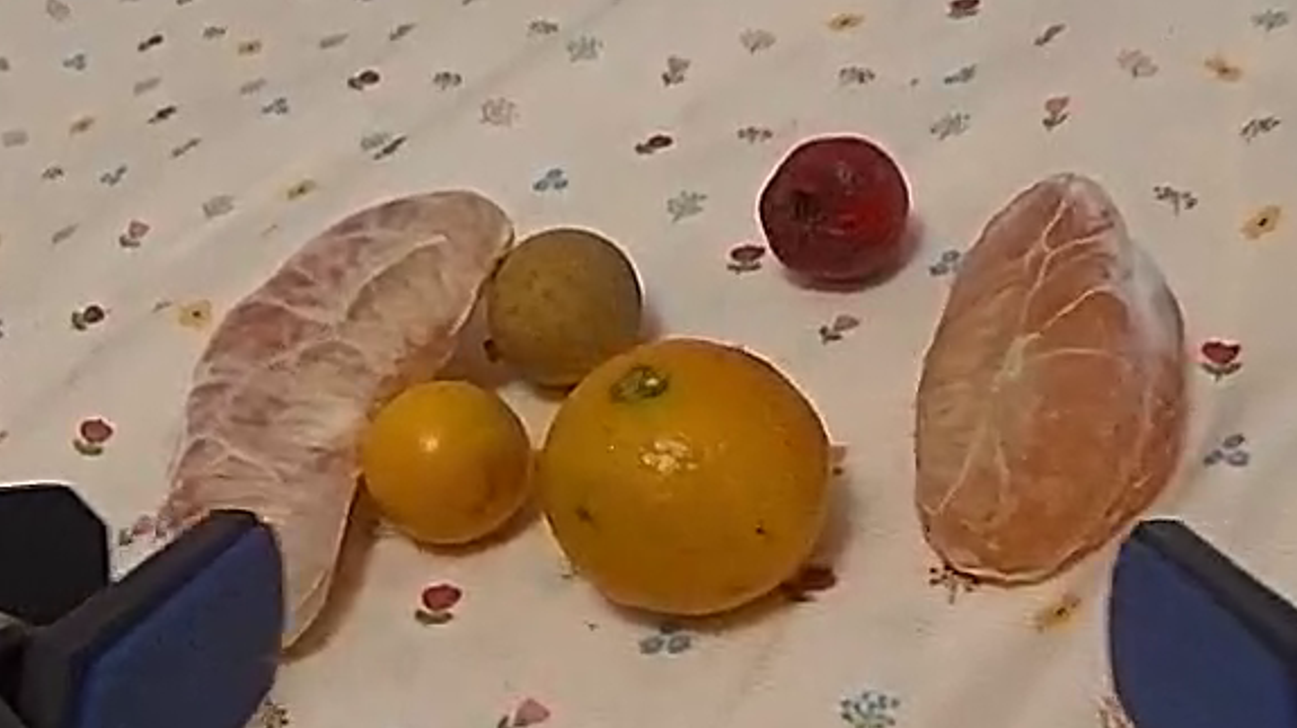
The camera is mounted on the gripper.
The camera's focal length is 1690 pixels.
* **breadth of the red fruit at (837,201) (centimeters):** 2.5
